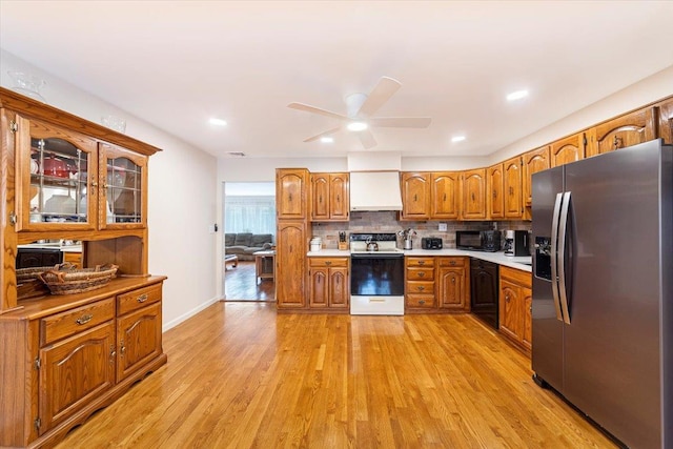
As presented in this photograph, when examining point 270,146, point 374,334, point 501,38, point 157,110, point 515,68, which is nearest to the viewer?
point 501,38

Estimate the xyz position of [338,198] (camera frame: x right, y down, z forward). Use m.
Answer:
(0.03, -0.43, 4.57)

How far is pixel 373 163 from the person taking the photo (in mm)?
4508

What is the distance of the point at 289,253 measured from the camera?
14.0 ft

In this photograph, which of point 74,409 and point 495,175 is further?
point 495,175

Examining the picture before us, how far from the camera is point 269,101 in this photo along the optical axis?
261cm

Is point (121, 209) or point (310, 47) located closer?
point (310, 47)

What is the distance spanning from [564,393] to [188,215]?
14.8 feet

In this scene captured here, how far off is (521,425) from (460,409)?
37cm

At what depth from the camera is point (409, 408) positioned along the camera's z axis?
6.70 feet

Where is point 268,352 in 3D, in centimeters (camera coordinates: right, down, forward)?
(-72, 135, 294)

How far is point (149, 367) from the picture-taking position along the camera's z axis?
2453mm

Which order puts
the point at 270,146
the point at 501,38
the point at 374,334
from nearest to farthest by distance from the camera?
the point at 501,38
the point at 374,334
the point at 270,146

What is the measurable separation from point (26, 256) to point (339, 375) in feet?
8.21

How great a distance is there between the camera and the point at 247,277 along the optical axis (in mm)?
7000

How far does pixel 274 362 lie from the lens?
274 centimetres

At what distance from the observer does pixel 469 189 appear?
4.39 meters

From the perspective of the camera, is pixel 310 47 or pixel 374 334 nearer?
pixel 310 47

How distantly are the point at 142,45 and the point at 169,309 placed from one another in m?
3.05

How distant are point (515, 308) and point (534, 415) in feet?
4.00

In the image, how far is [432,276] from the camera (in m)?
4.15

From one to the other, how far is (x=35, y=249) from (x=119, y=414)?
132 centimetres

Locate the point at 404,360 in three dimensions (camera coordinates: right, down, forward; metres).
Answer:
(0.67, 1.35, 2.77)
